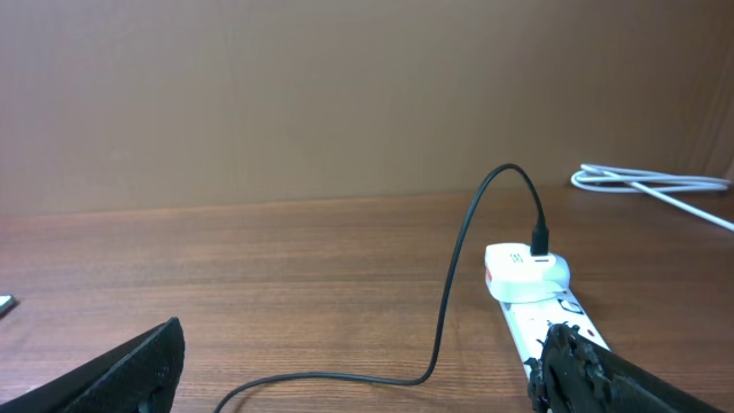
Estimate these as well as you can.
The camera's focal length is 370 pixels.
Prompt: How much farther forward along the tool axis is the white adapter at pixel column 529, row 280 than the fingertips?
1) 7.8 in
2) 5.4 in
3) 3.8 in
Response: 1)

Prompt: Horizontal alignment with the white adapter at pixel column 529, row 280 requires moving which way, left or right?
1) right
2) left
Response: 1)

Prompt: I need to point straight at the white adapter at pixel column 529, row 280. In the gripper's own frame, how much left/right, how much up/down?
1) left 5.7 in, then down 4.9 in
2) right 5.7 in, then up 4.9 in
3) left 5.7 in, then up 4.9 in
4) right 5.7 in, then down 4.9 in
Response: 4)

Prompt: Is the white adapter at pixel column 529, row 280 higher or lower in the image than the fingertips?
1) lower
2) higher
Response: 2)

